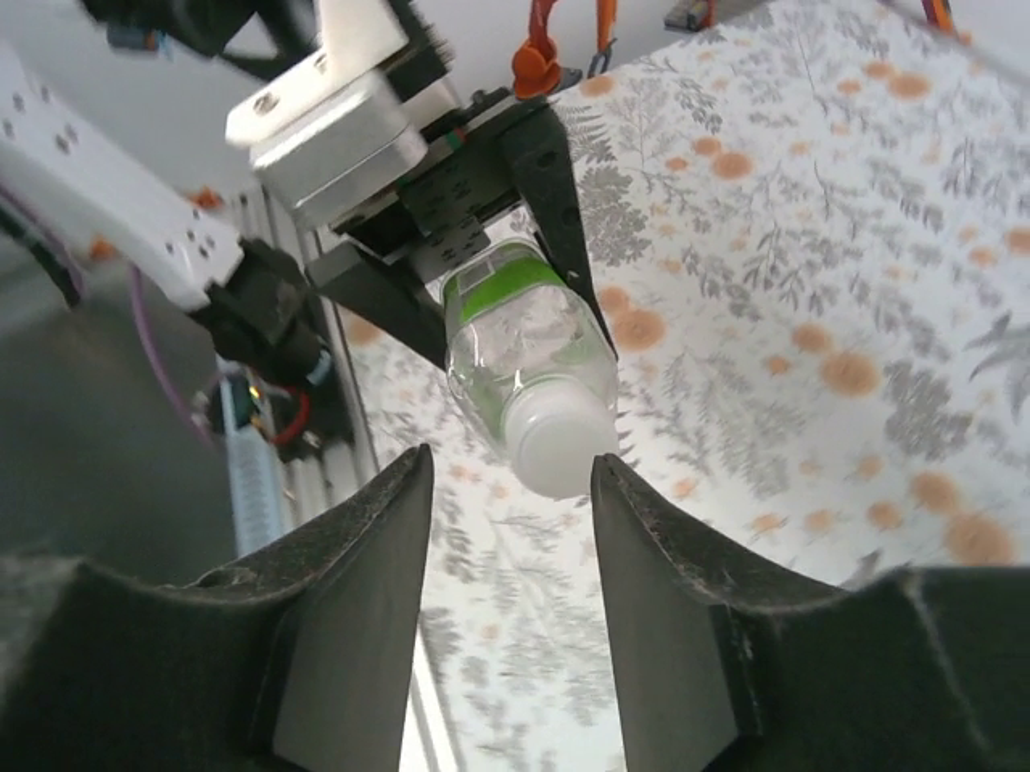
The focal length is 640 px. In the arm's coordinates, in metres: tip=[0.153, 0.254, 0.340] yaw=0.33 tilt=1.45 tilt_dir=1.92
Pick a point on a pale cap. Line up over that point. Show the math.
Pale cap: pixel (560, 451)
Where the gripper would land: (614, 679)
Gap right in the image ≈ 0.009 m, ignoring height (the point only appears left of the landing spot because of the viewpoint)
Gap up in the image ≈ 0.017 m
Image right, in the arm's axes = (cos(yaw), sin(yaw)) = (cos(0.33), sin(0.33)) = (0.946, 0.324)
Image up, in the arm's axes = (-sin(yaw), cos(yaw)) = (-0.324, 0.946)
Move = gap right · image right + gap up · image up = 0.009 · (0.946, 0.324) + 0.017 · (-0.324, 0.946) = (0.003, 0.019) m
New position = tip + move = (0.153, 0.254) + (0.003, 0.019) = (0.156, 0.273) m
Distance to move = √(0.003² + 0.019²) = 0.019 m
Lined up already (within 0.02 m)? 0.019 < 0.02, so yes
